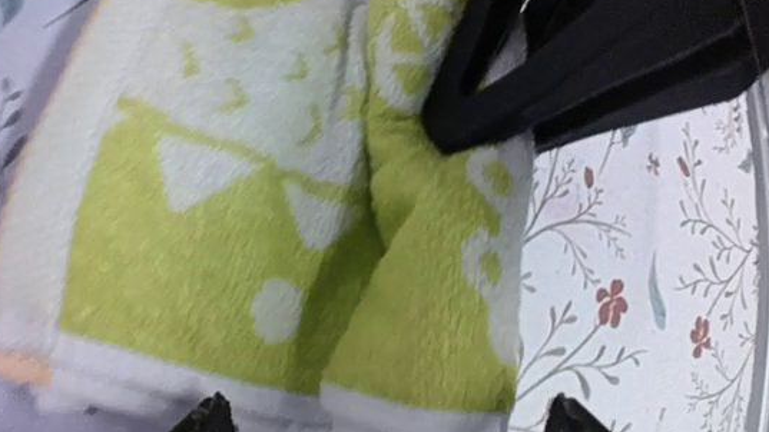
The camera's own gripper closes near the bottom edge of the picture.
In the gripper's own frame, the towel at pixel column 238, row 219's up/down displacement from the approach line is 3.3 cm up.
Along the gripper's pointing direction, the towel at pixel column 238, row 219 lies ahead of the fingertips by 2.9 cm.
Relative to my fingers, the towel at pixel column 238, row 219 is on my left.
